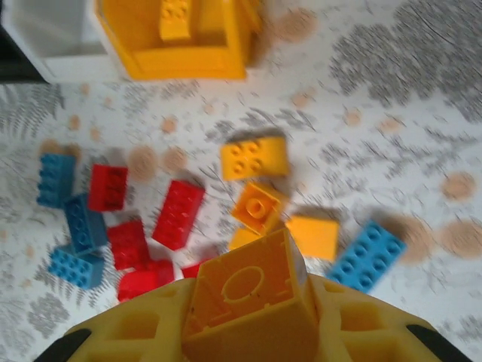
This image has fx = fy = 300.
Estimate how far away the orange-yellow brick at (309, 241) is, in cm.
25.0
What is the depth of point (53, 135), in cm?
37.1
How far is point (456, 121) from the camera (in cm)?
21.7
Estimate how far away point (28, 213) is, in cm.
38.6
